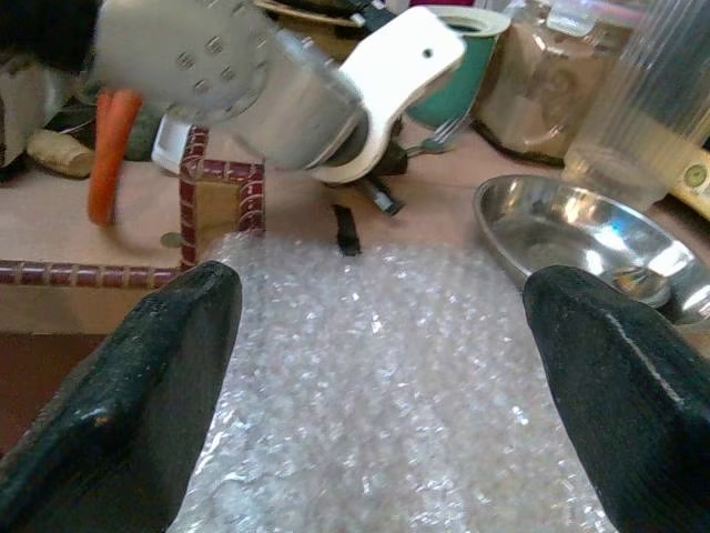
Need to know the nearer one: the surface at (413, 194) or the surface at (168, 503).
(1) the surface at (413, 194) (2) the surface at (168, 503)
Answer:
(2) the surface at (168, 503)
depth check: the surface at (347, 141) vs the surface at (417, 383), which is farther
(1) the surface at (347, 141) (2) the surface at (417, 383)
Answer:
(1) the surface at (347, 141)
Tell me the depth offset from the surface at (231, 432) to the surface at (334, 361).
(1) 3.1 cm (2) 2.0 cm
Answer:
(1) 3.1 cm
